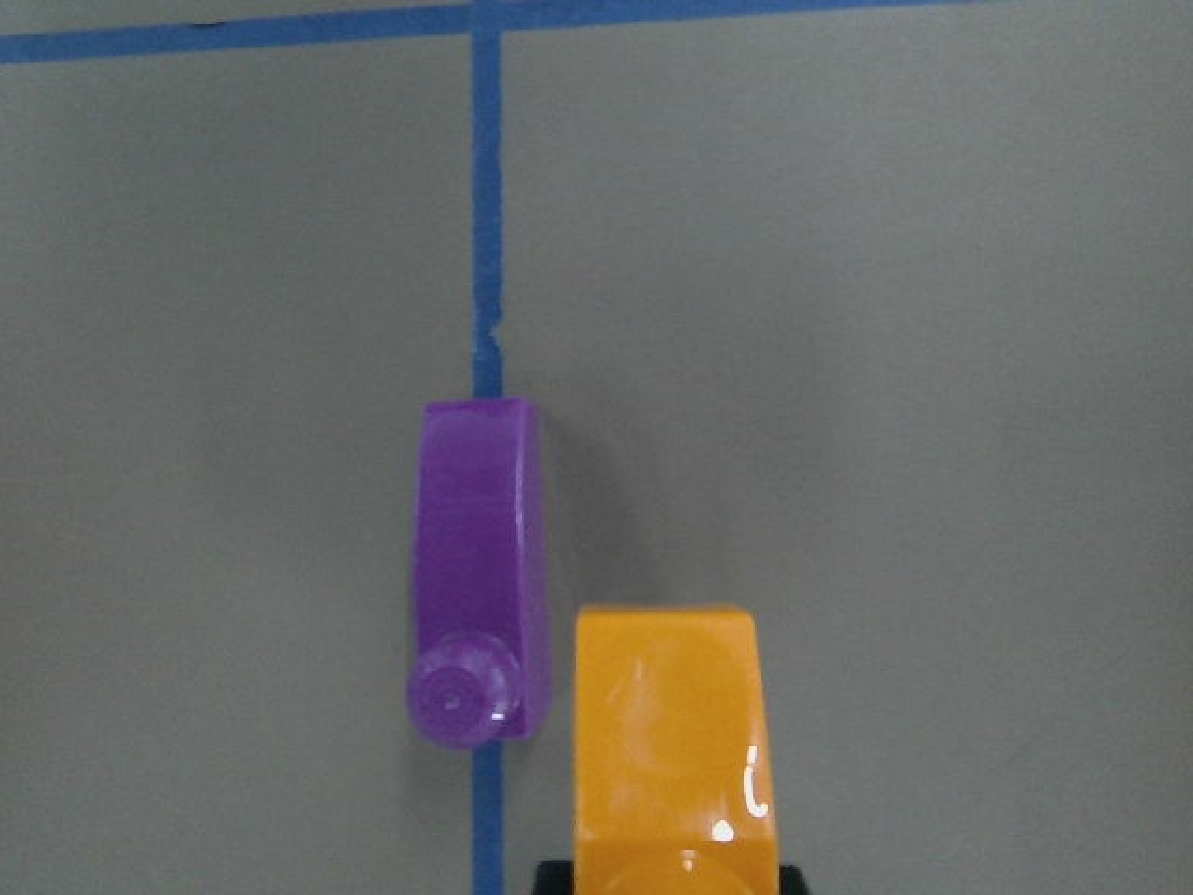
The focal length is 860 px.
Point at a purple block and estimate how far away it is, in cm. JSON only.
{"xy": [478, 688], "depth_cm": 21.1}
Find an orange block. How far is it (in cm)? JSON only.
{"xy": [673, 754], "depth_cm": 15.3}
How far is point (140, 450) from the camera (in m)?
0.28
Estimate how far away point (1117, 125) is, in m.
0.26
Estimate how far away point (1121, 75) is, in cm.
26.1
